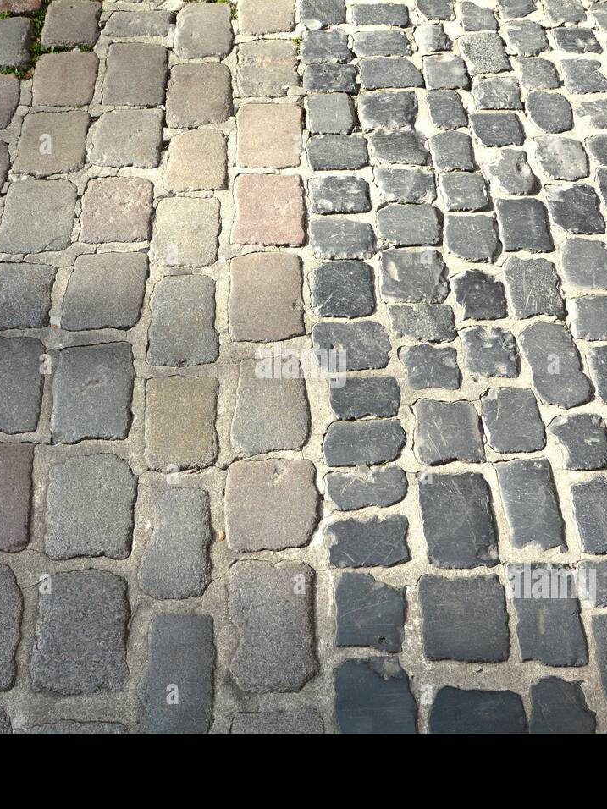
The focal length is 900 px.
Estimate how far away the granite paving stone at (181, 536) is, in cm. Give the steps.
Edge pixels: (182, 487), (172, 599)
True size ~ 36.3 cm
Size in pixels = sqrt((182 - 172)**2 + (599 - 487)**2) = 112 px
Depth = focal length * true size / size in pixels = 900 * 36.3 / 112 = 291.7 cm
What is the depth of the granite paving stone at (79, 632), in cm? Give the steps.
Edge pixels: (78, 570), (78, 694)
True size ~ 37.3 cm
Size in pixels = 694 - 570 = 124 px
Depth = focal length * true size / size in pixels = 900 * 37.3 / 124 = 270.7 cm
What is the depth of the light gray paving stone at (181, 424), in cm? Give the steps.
Edge pixels: (181, 376), (181, 470)
True size ~ 33.3 cm
Size in pixels = 470 - 376 = 94 px
Depth = focal length * true size / size in pixels = 900 * 33.3 / 94 = 318.8 cm
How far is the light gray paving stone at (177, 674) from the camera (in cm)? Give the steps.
Edge pixels: (180, 614), (174, 733)
True size ~ 35.1 cm
Size in pixels = sqrt((180 - 174)**2 + (733 - 614)**2) = 119 px
Depth = focal length * true size / size in pixels = 900 * 35.1 / 119 = 265.5 cm
